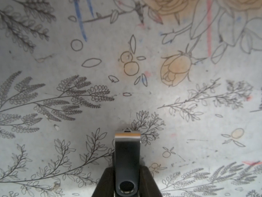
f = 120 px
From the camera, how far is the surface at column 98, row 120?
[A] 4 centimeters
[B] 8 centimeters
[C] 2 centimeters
[B] 8 centimeters
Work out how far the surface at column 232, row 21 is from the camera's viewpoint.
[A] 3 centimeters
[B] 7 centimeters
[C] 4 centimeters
[B] 7 centimeters
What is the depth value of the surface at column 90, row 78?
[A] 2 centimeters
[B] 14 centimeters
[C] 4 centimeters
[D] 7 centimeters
[D] 7 centimeters
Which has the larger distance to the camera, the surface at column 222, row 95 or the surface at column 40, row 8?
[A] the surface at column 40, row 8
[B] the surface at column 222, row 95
[B] the surface at column 222, row 95
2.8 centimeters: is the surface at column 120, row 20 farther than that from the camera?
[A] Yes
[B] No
[A] Yes
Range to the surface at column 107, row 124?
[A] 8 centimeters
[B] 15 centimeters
[A] 8 centimeters
